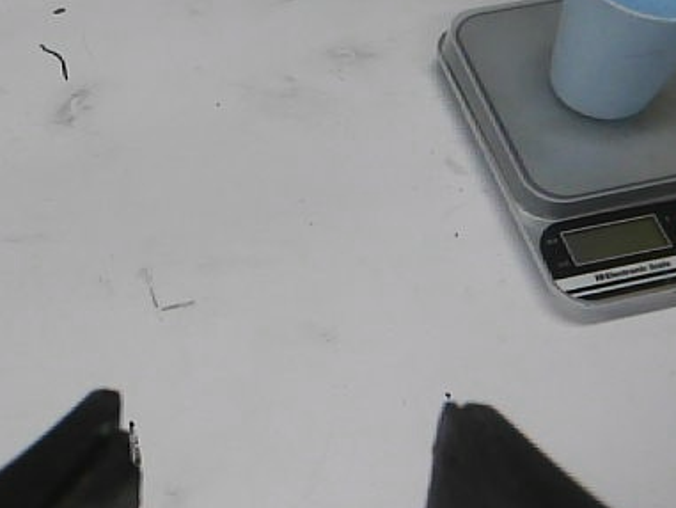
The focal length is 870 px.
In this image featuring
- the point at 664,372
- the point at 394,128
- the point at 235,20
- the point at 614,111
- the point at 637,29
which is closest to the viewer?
the point at 637,29

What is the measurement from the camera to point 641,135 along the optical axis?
480mm

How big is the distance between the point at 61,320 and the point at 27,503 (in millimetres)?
363

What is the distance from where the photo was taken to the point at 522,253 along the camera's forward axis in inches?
18.73

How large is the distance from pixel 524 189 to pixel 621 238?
5.6 cm

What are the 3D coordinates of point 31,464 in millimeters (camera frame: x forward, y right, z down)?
(95, -34, 23)

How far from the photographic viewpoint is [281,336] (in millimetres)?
437

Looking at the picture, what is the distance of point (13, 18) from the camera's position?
547 mm

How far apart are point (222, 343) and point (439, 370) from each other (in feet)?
0.356

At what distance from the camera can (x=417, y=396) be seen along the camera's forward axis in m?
0.425

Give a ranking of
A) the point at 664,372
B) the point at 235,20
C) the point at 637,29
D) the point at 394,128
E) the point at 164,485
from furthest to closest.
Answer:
the point at 235,20, the point at 394,128, the point at 664,372, the point at 637,29, the point at 164,485

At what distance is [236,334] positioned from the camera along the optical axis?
0.436 metres

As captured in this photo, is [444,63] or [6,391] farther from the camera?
[444,63]

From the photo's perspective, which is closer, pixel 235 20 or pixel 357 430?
pixel 357 430

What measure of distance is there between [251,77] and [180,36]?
5.7 centimetres

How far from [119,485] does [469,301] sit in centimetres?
36.0

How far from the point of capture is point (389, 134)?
1.697ft

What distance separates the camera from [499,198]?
495mm

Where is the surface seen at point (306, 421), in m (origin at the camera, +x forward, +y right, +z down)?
(0.413, -0.015, 0.080)

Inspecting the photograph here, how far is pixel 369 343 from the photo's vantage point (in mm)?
438

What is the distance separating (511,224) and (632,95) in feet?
0.297

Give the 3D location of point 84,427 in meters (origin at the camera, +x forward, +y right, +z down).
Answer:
(0.105, -0.031, 0.021)
